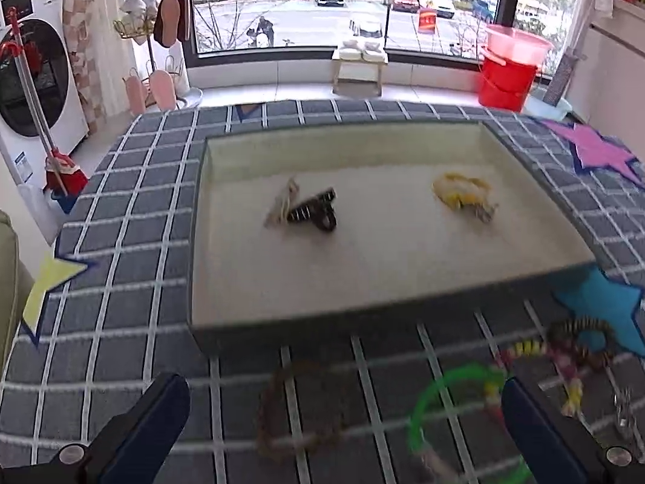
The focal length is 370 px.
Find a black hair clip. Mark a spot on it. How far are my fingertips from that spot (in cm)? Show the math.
Where the fingertips would meet: at (342, 365), depth ≈ 13.1 cm
Black hair clip: at (317, 210), depth ≈ 27.3 cm
Ahead = object depth − fingertip depth = 27.3 − 13.1 = 14.2 cm
Right of the fingertips ≈ -1.9 cm
Down from the fingertips ≈ -7.7 cm
Straight-line distance = √(ahead² + right² + down²) = √(14.2² + (-1.9)² + (-7.7)²) = 16.3 cm
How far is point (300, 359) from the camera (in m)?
0.212
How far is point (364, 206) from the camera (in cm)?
30.2
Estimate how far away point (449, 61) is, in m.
1.806
